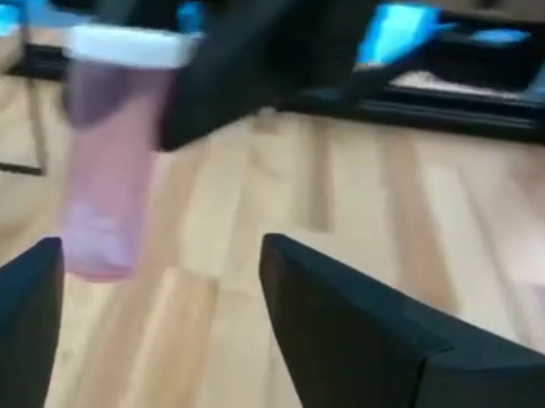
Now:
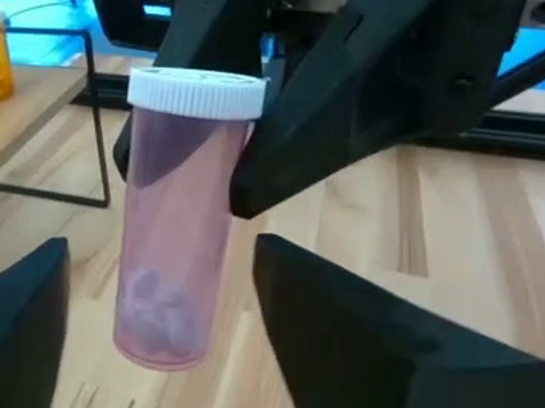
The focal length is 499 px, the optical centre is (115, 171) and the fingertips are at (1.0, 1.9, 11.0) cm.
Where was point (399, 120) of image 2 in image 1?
[295, 78]
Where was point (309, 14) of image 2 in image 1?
out of view
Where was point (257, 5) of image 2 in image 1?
out of view
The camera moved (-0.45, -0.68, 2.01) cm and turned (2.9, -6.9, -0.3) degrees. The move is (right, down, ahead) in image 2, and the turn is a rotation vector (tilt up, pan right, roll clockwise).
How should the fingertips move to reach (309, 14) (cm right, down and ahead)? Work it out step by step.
In image 1: out of view, so can't triangulate
Depth by eye ≈ 15.4 cm
Right of the camera = (x - centre x) × depth / focal length = (309 - 115) × 15.4 / 499 = 6.0 cm
Down from the camera = (y - centre y) × depth / focal length = (14 - 171) × 15.4 / 499 = -4.8 cm
From the fingertips = (right, down, depth) - fingertips = (6.0, -4.8, 15.4) - (1.0, 1.9, 11.0) = (5.0, -6.7, 4.4) cm
Would closing now pinch that exact spot? no
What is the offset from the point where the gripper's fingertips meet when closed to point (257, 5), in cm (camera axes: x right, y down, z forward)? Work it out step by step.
In image 1: out of view, so can't triangulate
Depth by eye ≈ 14.7 cm
Right of the camera = (x - centre x) × depth / focal length = (257 - 115) × 14.7 / 499 = 4.2 cm
Down from the camera = (y - centre y) × depth / focal length = (5 - 171) × 14.7 / 499 = -4.9 cm
From the fingertips = (right, down, depth) - fingertips = (4.2, -4.9, 14.7) - (1.0, 1.9, 11.0) = (3.2, -6.8, 3.7) cm
Would closing now pinch that exact spot? no
